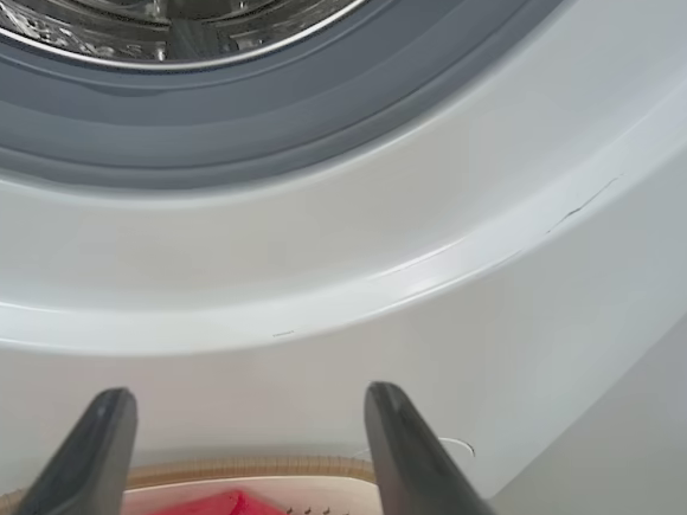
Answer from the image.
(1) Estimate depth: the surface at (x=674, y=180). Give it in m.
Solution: 0.241 metres
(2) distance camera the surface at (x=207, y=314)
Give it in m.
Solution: 0.266 metres
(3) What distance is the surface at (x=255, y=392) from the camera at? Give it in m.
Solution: 0.296 metres
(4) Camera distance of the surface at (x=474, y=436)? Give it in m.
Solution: 0.339 metres
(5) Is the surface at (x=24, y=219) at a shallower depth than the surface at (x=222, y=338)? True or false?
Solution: True
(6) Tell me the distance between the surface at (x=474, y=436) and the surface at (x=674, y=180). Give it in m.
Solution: 0.173 metres
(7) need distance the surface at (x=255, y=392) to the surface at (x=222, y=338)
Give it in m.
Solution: 0.046 metres
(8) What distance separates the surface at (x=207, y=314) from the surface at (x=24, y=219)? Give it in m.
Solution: 0.089 metres
